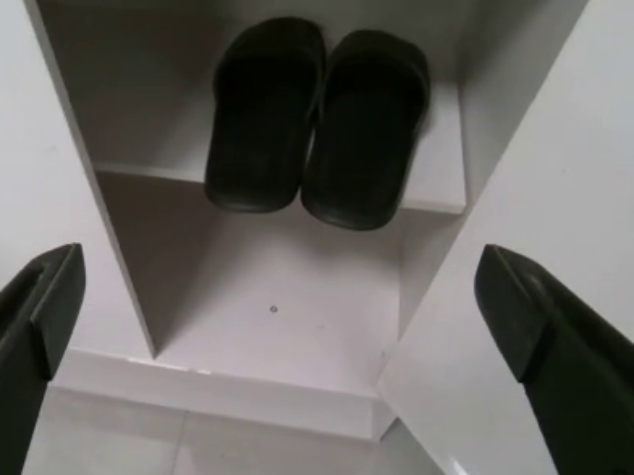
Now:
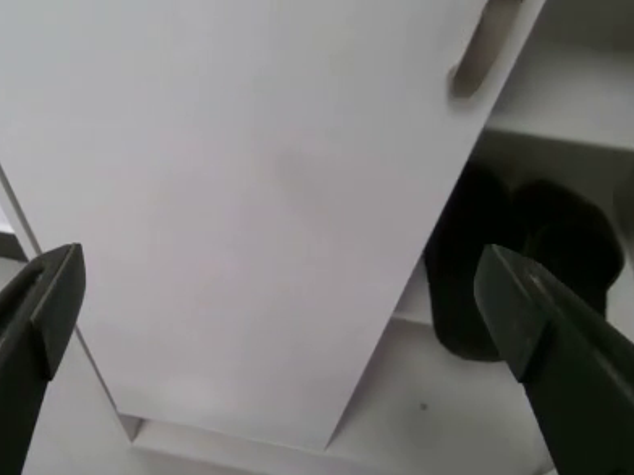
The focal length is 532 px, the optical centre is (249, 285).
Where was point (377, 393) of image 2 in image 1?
[222, 296]
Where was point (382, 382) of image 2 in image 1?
[229, 284]
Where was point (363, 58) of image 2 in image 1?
out of view
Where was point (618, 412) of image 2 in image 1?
on the gripper
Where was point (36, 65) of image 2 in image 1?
out of view
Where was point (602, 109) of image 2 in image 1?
out of view
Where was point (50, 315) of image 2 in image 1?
on the gripper
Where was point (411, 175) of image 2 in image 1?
out of view
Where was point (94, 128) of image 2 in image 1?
out of view
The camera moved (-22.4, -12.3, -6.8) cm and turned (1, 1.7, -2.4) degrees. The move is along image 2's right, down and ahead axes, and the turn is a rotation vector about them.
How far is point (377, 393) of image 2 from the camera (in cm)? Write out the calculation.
Same point in image 1: (222, 296)
Lens distortion: small
With the camera's turn undone = (222, 296) rotated by (-1, -1.7, 2.4) degrees = (205, 304)
Disparity in x = 205 - 377 = -172 px
Pixels from centre = 205 - 249 = -44 px
Depth = (focal length × move right - pixels from centre × move ahead) / disparity = (532 × (-22.4) - (-44) × (-6.8)) / (-172) = (-11916.8 - 299.2) / (-172) = -12216 / (-172) = 71.0 cm
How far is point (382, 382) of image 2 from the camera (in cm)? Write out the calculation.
Same point in image 1: (229, 284)
Lens distortion: small
With the camera's turn undone = (229, 284) rotated by (-1, -1.7, 2.4) degrees = (213, 292)
Disparity in x = 213 - 382 = -169 px
Pixels from centre = 213 - 249 = -36 px
Depth = (focal length × move right - pixels from centre × move ahead) / disparity = (532 × (-22.4) - (-36) × (-6.8)) / (-169) = (-11916.8 - 244.8) / (-169) = -12161.6 / (-169) = 72.0 cm
